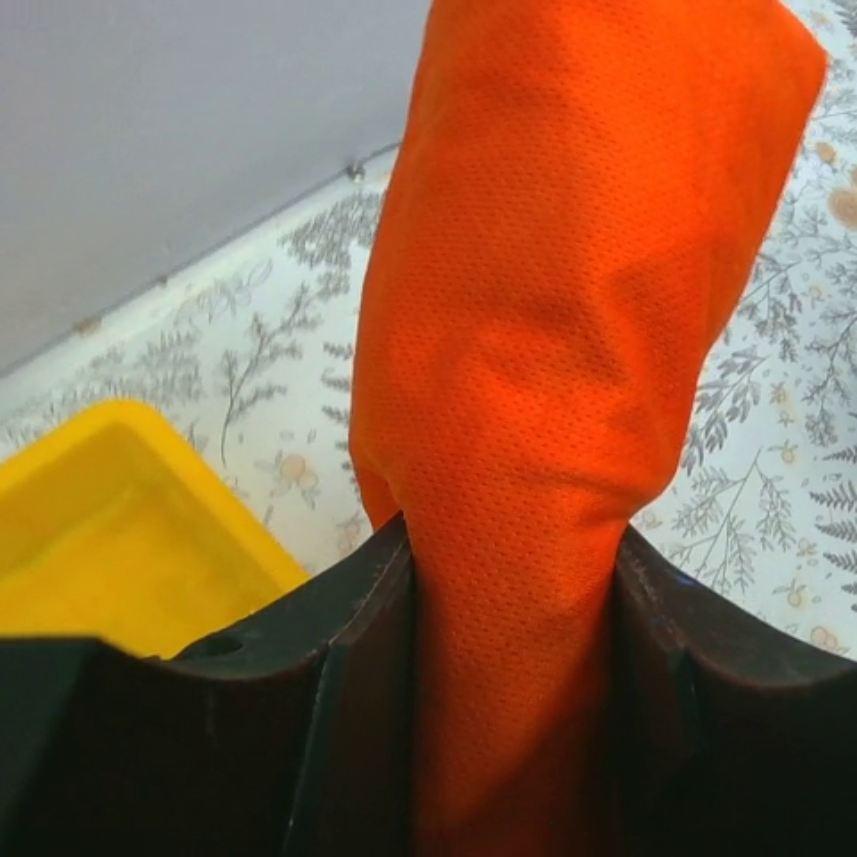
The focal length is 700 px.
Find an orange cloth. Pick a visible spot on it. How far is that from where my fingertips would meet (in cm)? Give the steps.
Where the fingertips would meet: pixel (513, 519), depth ≈ 14.9 cm
Orange cloth: pixel (599, 147), depth ≈ 10.2 cm
Forward = object depth - fingertip depth = 10.2 - 14.9 = -4.7 cm
Right of the fingertips ≈ 1.3 cm
Down from the fingertips ≈ -6.0 cm
Straight-line distance = sqrt(forward^2 + right^2 + down^2) = sqrt((-4.7)^2 + 1.3^2 + (-6.0)^2) = 7.7 cm
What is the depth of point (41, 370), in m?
0.352
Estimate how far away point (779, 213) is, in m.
0.515
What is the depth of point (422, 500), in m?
0.108
